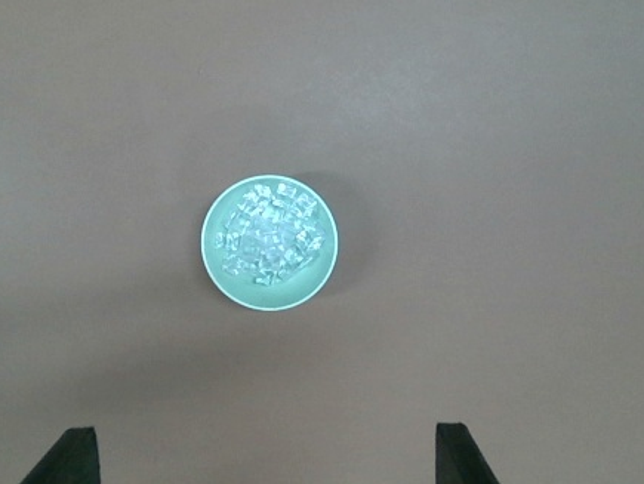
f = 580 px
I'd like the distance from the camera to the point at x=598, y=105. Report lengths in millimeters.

602 mm from the camera.

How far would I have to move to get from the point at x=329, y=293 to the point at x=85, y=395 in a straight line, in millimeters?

I get 295 mm.

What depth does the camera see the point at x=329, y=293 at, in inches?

Approximately 24.5 in.

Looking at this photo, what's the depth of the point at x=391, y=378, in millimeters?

Estimated at 637 mm.

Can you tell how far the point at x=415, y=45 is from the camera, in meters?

Looks like 0.589 m.

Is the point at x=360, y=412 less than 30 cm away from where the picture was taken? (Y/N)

N.

